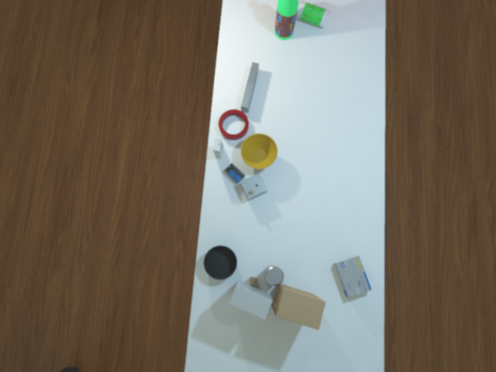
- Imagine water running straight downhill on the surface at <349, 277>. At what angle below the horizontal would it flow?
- Around 0°.
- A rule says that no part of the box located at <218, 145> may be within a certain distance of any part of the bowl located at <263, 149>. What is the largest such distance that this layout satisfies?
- Around 62 mm.
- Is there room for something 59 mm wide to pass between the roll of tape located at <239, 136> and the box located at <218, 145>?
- No.
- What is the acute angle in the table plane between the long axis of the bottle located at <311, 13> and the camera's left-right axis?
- Around 22°.
